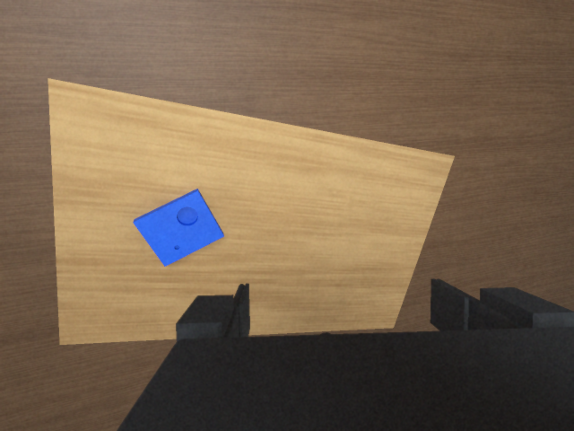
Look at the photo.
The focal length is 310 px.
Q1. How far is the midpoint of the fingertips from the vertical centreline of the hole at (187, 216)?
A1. 2.9 inches

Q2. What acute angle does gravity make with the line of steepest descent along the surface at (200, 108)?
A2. 88°

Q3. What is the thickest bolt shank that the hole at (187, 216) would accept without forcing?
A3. 0.7 inches

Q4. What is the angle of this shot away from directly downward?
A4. 27°

